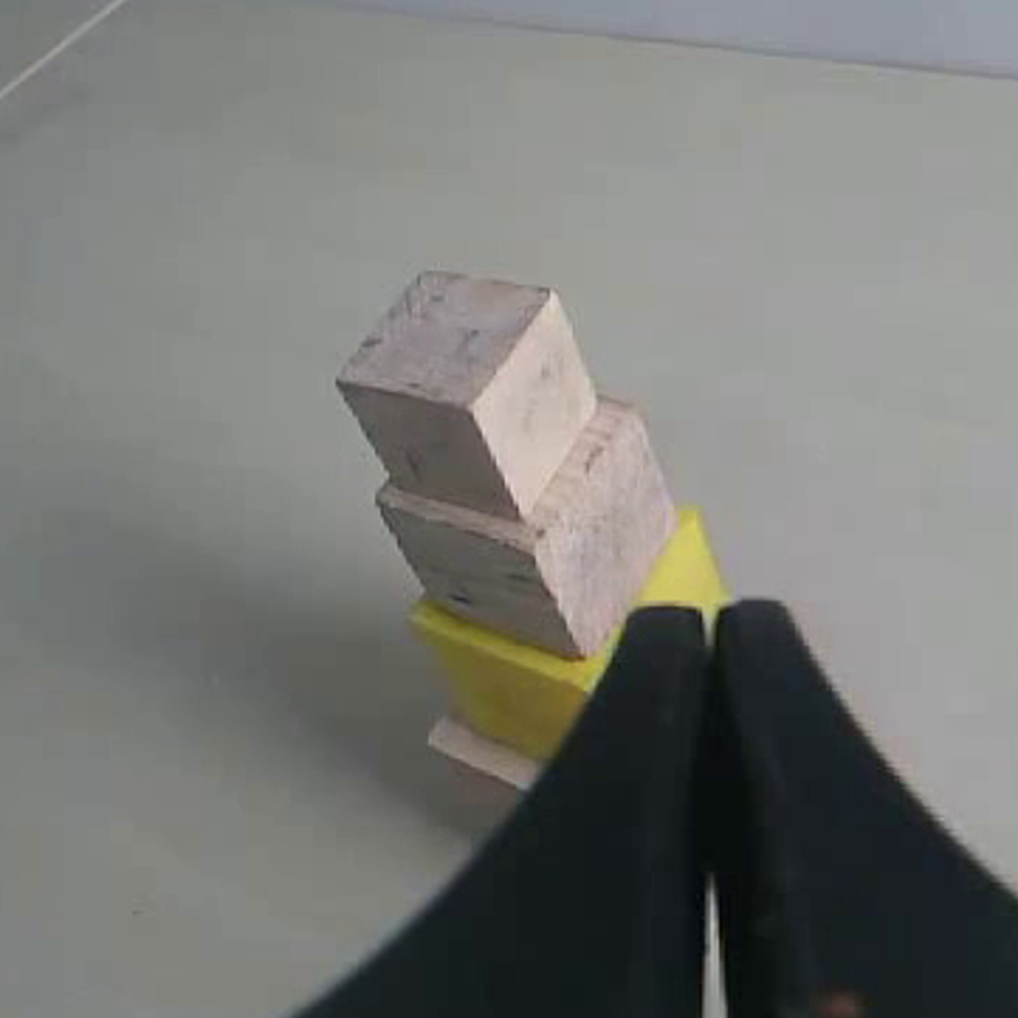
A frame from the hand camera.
Q1. Estimate the small greyish-beige cube @ [466, 390]'s real width, not how big it looks in the image.
A1. 5.3 centimeters

Q2. depth from camera for the small greyish-beige cube @ [466, 390]
A2. 31.0 centimeters

